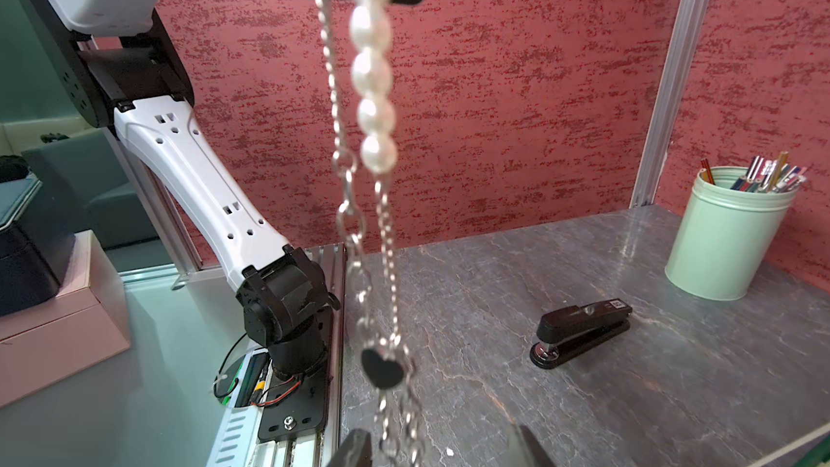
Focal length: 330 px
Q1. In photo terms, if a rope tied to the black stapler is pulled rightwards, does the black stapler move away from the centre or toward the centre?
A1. away from the centre

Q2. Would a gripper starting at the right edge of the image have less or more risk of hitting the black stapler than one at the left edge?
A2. more

